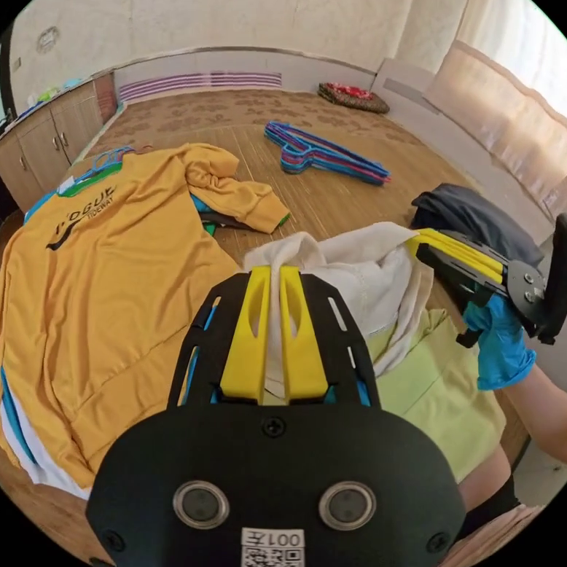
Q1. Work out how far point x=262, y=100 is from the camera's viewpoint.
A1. From where the picture was taken, point x=262, y=100 is about 96.2 cm away.

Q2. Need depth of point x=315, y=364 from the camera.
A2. Point x=315, y=364 has a depth from the camera of 7.2 cm.

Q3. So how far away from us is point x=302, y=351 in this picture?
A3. From the viewpoint of this photo, point x=302, y=351 is 7.6 cm away.

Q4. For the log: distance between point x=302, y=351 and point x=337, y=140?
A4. The segment joining point x=302, y=351 and point x=337, y=140 has a length of 94.7 cm.

